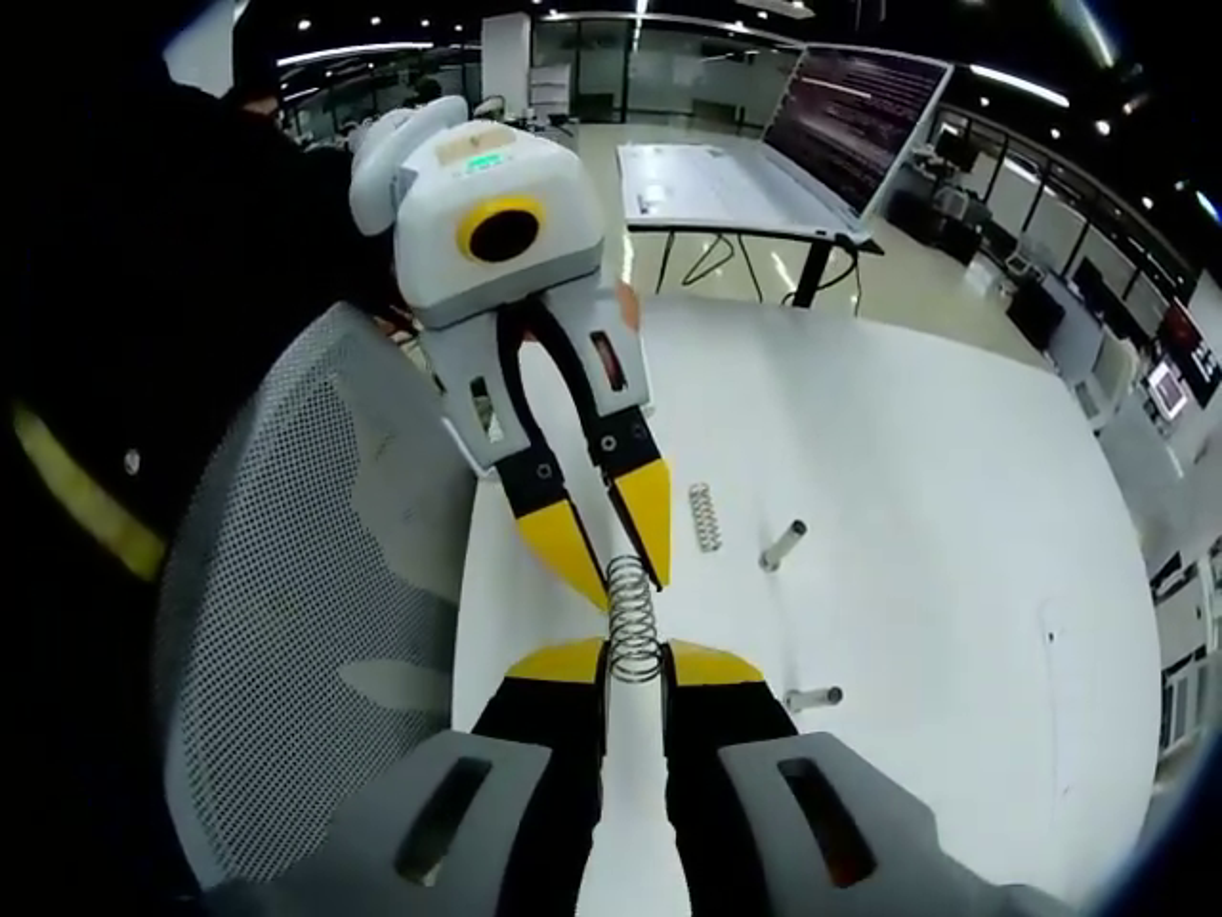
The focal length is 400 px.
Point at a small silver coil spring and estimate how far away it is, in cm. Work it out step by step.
Position in the image: (697, 495)
Edges: (698, 483), (712, 551)
Size in pixels = √((712 - 698)² + (551 - 483)²) = 69 px
True size ≈ 5.4 cm
Depth = focal length · true size / size in pixels = 400 · 5.4 / 69 = 31.3 cm
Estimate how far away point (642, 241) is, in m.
2.223
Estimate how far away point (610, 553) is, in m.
0.285
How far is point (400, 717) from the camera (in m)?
0.205
